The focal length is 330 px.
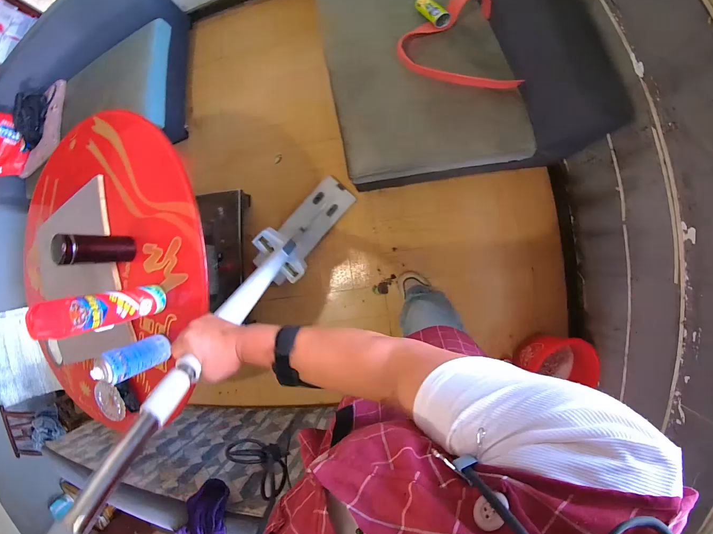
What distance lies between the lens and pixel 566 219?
1.029 meters

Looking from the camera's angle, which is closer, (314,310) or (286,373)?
(286,373)

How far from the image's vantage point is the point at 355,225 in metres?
1.191

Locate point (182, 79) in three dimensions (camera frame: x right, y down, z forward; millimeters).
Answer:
(-838, -897, 1223)

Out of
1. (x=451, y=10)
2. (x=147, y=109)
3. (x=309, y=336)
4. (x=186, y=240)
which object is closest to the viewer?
(x=309, y=336)

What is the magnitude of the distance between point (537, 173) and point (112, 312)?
4.439 ft

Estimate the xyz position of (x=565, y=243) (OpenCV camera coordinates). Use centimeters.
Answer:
(79.1, -7.8, 104.7)

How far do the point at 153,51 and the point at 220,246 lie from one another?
0.922 meters

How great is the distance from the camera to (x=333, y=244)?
1.212m

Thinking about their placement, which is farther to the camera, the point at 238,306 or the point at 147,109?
the point at 147,109

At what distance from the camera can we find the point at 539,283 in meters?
1.110

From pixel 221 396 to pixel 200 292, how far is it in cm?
89.5

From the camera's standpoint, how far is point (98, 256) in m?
0.647

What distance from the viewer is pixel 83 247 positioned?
25.19 inches

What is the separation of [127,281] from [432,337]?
0.707 metres

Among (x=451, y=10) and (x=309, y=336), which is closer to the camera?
(x=309, y=336)

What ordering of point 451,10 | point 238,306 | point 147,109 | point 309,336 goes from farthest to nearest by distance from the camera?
1. point 147,109
2. point 451,10
3. point 238,306
4. point 309,336

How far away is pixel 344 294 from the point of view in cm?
122.3

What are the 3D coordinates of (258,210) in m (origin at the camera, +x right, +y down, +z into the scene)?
(-0.399, -0.230, 1.280)

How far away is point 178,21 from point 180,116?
578 millimetres

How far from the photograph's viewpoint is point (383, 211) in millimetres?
1174

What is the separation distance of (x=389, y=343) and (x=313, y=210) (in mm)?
914

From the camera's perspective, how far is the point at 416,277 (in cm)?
115.6
